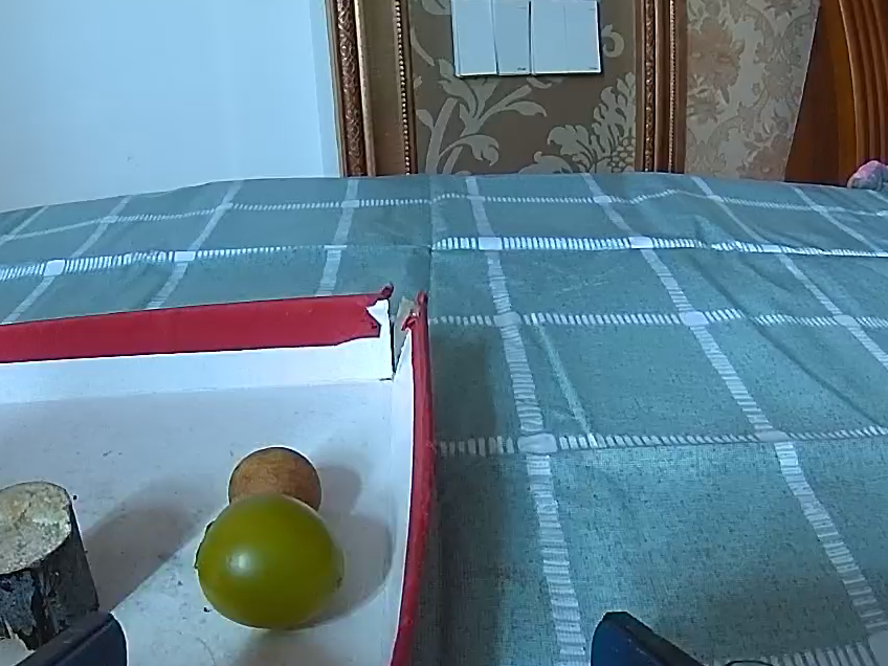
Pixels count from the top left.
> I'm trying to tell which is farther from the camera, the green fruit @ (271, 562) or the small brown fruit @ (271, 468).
the small brown fruit
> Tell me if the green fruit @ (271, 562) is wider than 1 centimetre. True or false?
true
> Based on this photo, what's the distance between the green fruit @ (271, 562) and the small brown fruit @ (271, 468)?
around 42 millimetres
